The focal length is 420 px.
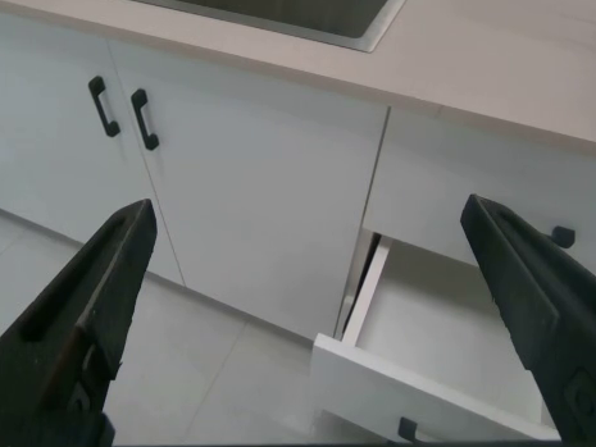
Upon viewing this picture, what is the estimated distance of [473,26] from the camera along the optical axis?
0.538 metres

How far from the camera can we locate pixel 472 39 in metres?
0.512

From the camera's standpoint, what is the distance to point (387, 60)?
1.481ft

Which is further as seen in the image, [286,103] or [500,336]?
[500,336]

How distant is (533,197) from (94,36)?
546 mm

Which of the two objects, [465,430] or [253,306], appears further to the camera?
[253,306]

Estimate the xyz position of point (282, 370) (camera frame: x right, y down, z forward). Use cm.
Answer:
(-3.6, 33.3, 94.0)

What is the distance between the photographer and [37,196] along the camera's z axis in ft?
2.993

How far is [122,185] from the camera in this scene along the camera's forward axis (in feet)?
2.408

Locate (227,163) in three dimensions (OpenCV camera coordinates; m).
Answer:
(-0.100, -0.085, 0.585)

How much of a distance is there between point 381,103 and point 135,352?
817mm

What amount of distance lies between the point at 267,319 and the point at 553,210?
59.1 centimetres

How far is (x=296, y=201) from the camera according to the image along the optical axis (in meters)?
0.585

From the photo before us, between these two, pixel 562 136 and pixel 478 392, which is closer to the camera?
pixel 562 136

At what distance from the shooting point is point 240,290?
32.88 inches

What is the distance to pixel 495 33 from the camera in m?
0.530

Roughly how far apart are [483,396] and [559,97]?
0.426 m
